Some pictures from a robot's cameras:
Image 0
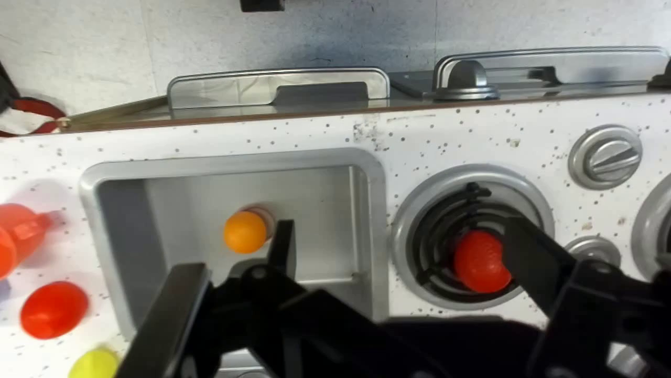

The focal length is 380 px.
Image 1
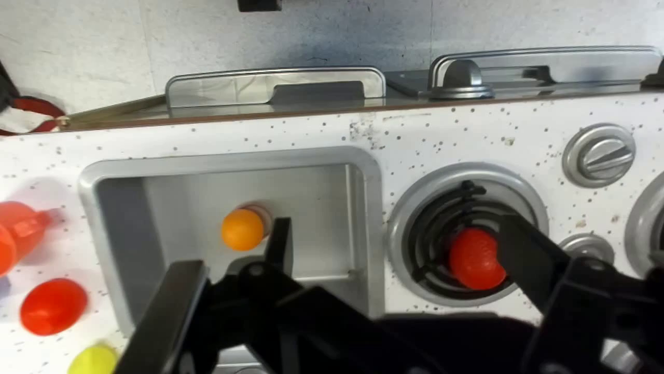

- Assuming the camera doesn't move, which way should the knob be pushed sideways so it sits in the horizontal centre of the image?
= left
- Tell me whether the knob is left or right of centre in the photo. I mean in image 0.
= right
